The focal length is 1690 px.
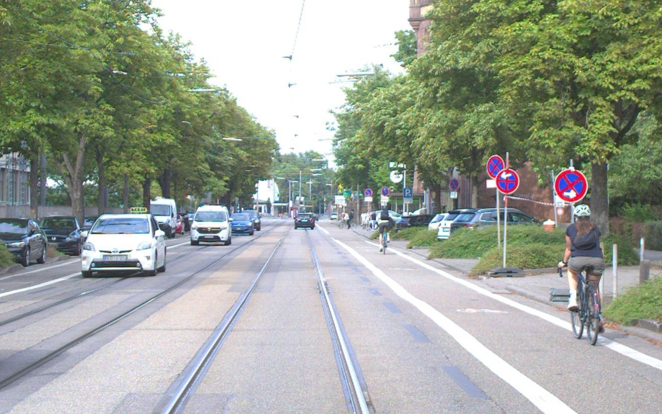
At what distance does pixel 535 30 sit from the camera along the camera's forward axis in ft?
138

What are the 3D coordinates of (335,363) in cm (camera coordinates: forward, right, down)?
(1680, 5, 154)

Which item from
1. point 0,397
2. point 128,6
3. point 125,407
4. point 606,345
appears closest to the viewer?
point 125,407

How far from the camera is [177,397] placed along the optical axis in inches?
546

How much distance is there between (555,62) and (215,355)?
1004 inches

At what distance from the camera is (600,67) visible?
41907 mm

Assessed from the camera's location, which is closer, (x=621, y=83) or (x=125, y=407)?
(x=125, y=407)

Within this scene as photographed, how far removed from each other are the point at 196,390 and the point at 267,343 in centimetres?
532

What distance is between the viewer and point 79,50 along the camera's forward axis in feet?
154

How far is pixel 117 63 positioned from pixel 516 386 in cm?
4509

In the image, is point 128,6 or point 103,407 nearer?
point 103,407

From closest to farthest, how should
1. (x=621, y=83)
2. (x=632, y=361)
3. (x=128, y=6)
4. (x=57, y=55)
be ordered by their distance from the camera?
(x=632, y=361) → (x=621, y=83) → (x=57, y=55) → (x=128, y=6)

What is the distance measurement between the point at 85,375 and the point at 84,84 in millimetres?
41300

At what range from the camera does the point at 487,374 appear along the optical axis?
16.2 m

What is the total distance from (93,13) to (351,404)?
147 ft

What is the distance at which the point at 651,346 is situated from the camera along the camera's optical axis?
20436mm

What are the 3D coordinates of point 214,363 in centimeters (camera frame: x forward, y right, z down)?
(1684, -116, 155)

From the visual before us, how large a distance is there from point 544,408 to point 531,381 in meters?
2.22

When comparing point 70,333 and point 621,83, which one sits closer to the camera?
point 70,333

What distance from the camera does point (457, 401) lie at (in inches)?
539

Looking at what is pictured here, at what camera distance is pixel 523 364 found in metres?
17.3

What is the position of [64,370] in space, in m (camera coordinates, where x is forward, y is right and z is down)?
(15.93, -2.52, 1.54)

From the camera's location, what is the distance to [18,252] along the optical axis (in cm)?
4702
